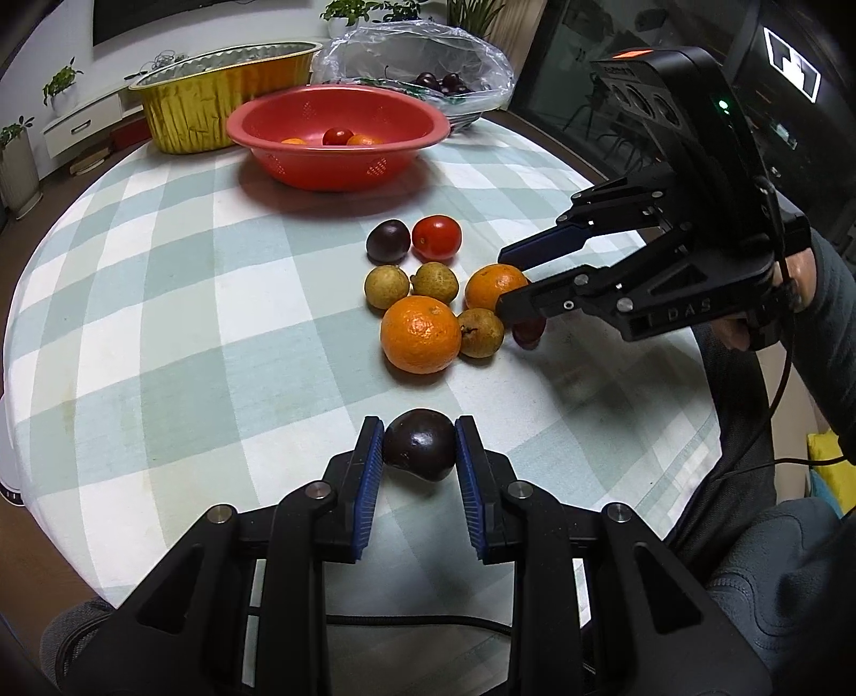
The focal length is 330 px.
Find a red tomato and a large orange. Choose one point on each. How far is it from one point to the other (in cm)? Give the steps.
Red tomato: pixel (438, 233), depth ≈ 20.3 cm
Large orange: pixel (420, 332), depth ≈ 14.9 cm
Gap across the image ≈ 6.6 cm
Depth gap = 20.3 − 14.9 = 5.4 cm
Total distance = √(gap across the image² + depth gap²) = √(6.6² + 5.4²) = 8.5 cm
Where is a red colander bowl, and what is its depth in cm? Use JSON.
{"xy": [405, 124], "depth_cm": 28.5}
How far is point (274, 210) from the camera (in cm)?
22.1
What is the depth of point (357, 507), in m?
0.07
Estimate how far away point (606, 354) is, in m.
0.21
